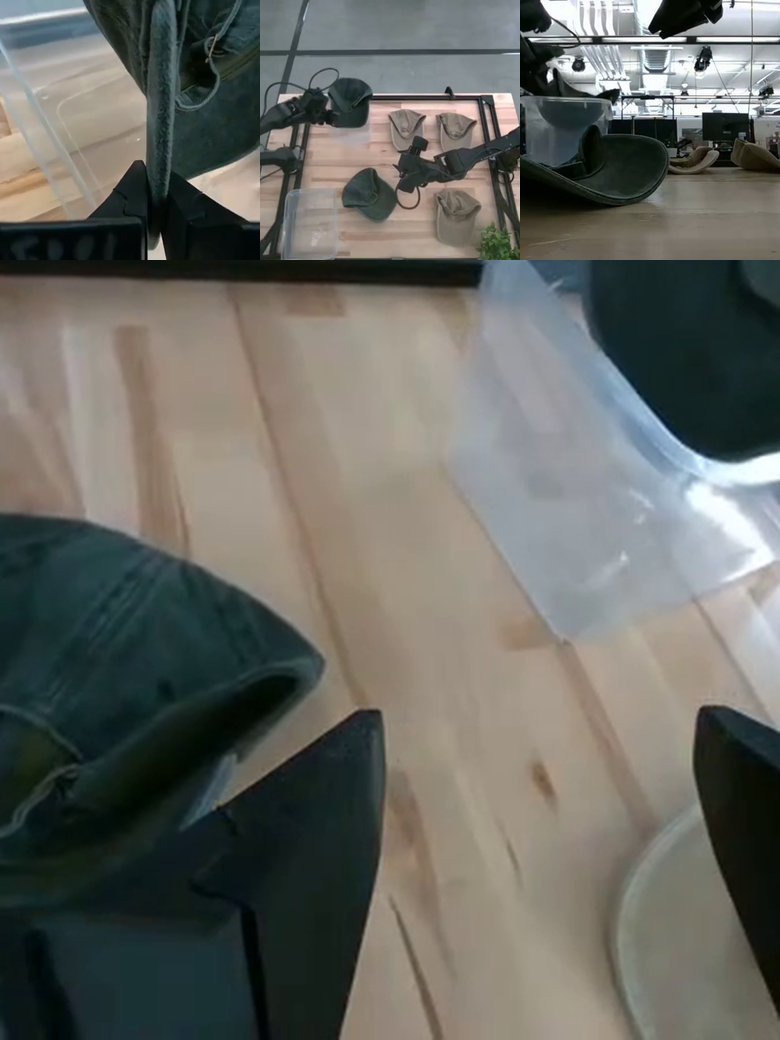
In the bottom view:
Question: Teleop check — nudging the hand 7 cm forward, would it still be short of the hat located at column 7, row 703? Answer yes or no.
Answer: yes

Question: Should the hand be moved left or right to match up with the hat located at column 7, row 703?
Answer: left

